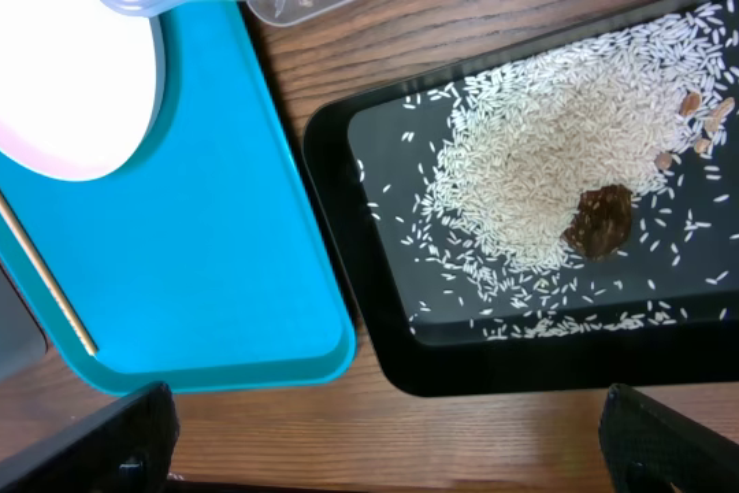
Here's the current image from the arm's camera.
1. How far ahead of the fingertips is the black tray at (439, 360), measured along the gripper's pointing direction?
about 17.1 cm
2. Does aligning the hand with the black tray at (439, 360) involve moving right?
yes
